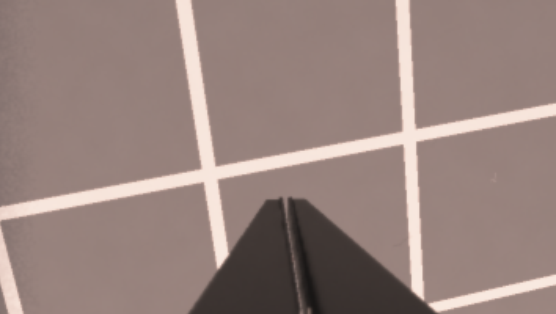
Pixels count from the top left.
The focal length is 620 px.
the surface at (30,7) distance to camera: 14.4 cm
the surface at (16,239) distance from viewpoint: 16.3 cm
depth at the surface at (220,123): 16.6 cm
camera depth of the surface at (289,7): 15.9 cm
